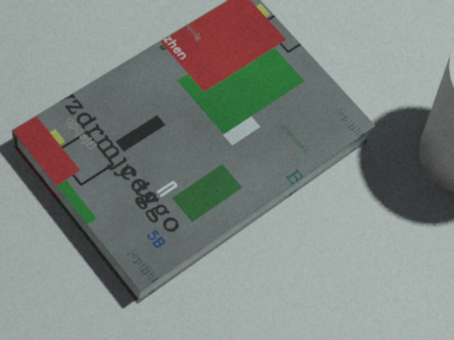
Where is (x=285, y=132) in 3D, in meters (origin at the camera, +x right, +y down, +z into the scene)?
(0.039, -0.025, 0.742)

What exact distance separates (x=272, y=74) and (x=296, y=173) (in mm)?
76

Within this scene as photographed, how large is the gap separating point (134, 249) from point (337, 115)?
170 millimetres

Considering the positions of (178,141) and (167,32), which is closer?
(178,141)

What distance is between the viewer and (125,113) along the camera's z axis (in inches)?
28.83

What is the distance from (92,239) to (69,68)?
131mm

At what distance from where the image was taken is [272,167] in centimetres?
72.9

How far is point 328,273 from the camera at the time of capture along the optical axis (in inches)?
28.60

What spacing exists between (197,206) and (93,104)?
99 millimetres

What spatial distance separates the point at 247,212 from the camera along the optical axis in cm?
71.2

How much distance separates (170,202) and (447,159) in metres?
0.185

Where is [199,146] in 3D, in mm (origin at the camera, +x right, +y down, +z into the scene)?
(-18, -16, 729)

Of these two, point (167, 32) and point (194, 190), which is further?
point (167, 32)

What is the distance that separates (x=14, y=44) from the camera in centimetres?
77.1

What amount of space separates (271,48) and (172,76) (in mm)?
74

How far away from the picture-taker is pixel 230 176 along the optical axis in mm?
722

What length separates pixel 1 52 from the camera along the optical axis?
2.518 ft

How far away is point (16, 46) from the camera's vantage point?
771 mm

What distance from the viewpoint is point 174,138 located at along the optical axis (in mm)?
729

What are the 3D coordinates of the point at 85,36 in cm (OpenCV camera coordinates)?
(-10.0, -9.4, 78.2)
